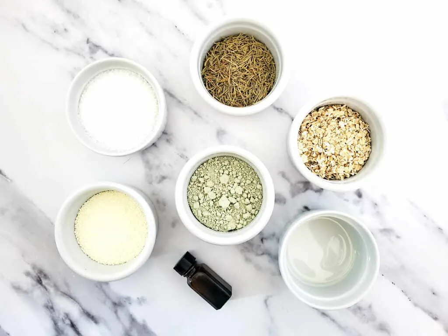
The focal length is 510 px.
How wide is the bowl of rolled oats seen at x=336, y=142, for grasping purposes? Report lengths in centimetres. Answer in a sentence. Answer: The estimated width of the bowl of rolled oats seen at x=336, y=142 is 8.5 centimeters.
How much jaw opening does the bowl of green clay powder seen at x=225, y=196 require? Report lengths in centimetres. Answer in a sentence. Answer: The bowl of green clay powder seen at x=225, y=196 is approximately 8.9 centimeters in width.
Give an estimate of the distance between the bowl of dried rosemary seen at x=238, y=66 and the white ceramic bowl seen at x=74, y=248. Report lengths in centimetres. Answer in a sentence. Answer: Measured in 3D, the distance from the bowl of dried rosemary seen at x=238, y=66 to the white ceramic bowl seen at x=74, y=248 is 22.3 centimeters.
Does the bowl of dried rosemary seen at x=238, y=66 fit in 6 centimeters of space side to side? (Y/N) Answer: N.
Looking at the picture, what's the actual width of the white ceramic bowl seen at x=74, y=248? Report lengths in centimetres. Answer in a sentence. Answer: The width of the white ceramic bowl seen at x=74, y=248 is 9.2 centimeters.
